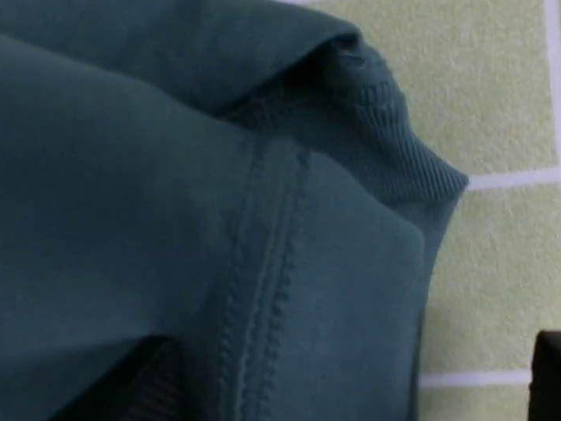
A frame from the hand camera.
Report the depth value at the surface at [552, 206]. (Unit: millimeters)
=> 136 millimeters
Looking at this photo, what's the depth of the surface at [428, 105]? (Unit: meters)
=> 0.138 meters
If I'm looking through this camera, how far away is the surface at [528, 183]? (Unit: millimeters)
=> 137 millimeters
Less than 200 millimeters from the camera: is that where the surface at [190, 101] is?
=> Yes
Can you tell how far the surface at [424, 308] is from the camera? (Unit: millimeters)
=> 140 millimeters
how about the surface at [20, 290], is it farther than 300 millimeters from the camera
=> No
